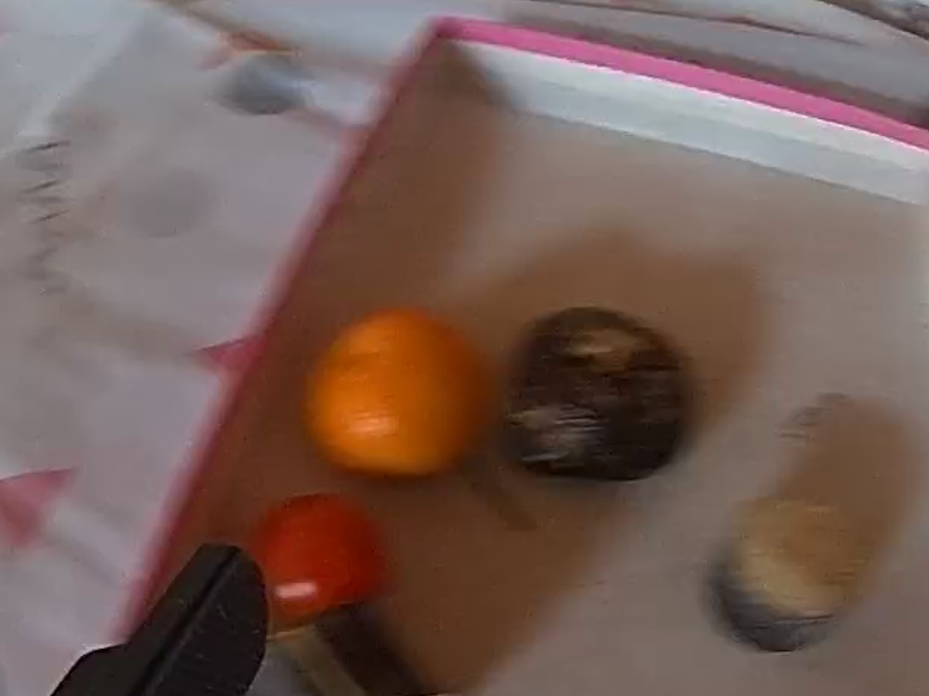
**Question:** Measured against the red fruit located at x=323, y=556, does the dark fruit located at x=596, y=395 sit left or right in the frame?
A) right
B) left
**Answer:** A)

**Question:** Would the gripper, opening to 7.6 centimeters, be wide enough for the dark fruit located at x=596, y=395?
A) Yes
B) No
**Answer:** A)

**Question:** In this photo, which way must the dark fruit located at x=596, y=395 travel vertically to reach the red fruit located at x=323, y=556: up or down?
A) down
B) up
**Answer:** A)

